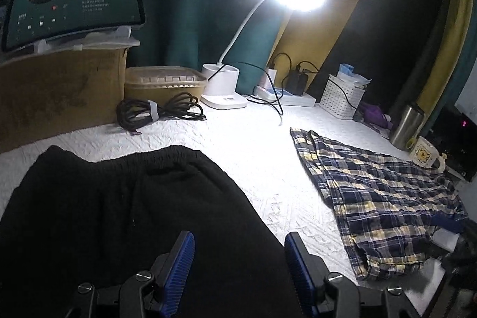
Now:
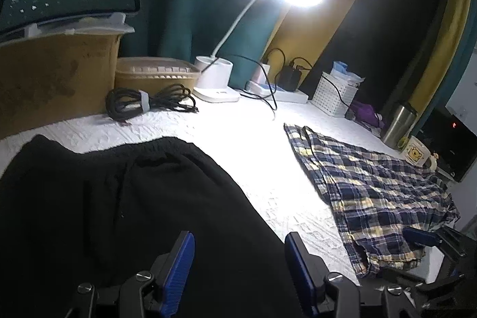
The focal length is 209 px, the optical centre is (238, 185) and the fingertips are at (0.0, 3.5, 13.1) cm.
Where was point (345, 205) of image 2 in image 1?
[347, 209]
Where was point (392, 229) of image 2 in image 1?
[395, 232]
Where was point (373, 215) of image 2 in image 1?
[376, 219]
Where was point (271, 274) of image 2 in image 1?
[270, 275]
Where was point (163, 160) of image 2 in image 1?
[169, 168]
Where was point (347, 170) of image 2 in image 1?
[351, 174]
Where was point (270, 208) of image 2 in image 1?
[272, 213]
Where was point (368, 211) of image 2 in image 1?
[370, 215]
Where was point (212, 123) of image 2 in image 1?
[220, 130]
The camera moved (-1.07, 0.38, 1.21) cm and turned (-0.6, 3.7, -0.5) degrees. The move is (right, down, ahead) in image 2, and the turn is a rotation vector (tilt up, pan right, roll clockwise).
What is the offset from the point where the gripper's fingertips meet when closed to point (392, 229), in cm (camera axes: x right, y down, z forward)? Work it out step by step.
In image 1: (395, 232)
Lens distortion: large, but it mostly cancels out here
Without the rotation = (395, 232) rotated by (0.6, -3.7, 0.5) degrees = (374, 229)
Shift in x = 374 − 392 = -18 px
Pixels from centre = 374 − 238 = 136 px
Depth = (focal length × move right − pixels from centre × move ahead) / shift = (209 × (-1.07) − 136 × 1.21) / (-18) = (-223.63 − 164.56) / (-18) = -388.19 / (-18) = 21.6 cm
Right of the camera ≈ 20.3 cm
Down from the camera ≈ 5.9 cm
Offset = (right, down, depth) − fingertips = (20.3, 5.9, 21.6) − (0.0, 3.5, 13.1) = (20.3, 2.4, 8.5) cm
Between the fingers? no
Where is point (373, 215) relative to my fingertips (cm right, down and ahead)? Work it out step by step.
In image 1: (376, 219)
Lens distortion: large, but it mostly cancels out here
Without the rotation = (376, 219) rotated by (0.6, -3.7, 0.5) degrees = (357, 217)
Shift in x = 357 − 373 = -16 px
Pixels from centre = 357 − 238 = 119 px
Depth = (focal length × move right − pixels from centre × move ahead) / shift = (209 × (-1.07) − 119 × 1.21) / (-16) = (-223.63 − 143.99) / (-16) = -367.62 / (-16) = 23.0 cm
Right of the camera ≈ 17.7 cm
Down from the camera ≈ 4.0 cm
Offset = (right, down, depth) − fingertips = (17.7, 4.0, 23.0) − (0.0, 3.5, 13.1) = (17.7, 0.5, 9.9) cm
Between the fingers? no
